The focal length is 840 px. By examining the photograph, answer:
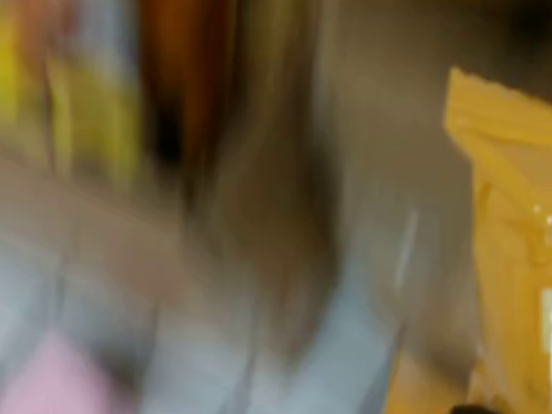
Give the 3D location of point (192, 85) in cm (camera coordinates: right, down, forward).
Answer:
(-2.0, -2.9, 20.6)

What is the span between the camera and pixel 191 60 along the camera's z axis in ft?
0.66

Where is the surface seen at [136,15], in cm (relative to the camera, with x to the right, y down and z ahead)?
(-3.0, -4.2, 18.7)

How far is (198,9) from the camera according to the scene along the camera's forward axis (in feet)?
0.65

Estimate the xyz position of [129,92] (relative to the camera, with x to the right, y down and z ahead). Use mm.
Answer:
(-34, -27, 199)

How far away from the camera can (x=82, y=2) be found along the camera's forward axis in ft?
0.60

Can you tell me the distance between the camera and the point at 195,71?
20.5 centimetres

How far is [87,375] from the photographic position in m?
0.33

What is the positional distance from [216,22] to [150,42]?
19mm

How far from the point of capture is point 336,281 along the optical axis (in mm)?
315

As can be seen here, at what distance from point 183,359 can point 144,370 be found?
17mm

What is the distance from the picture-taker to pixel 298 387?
1.091ft

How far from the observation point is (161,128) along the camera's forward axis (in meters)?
0.21

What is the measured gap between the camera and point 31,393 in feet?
1.09
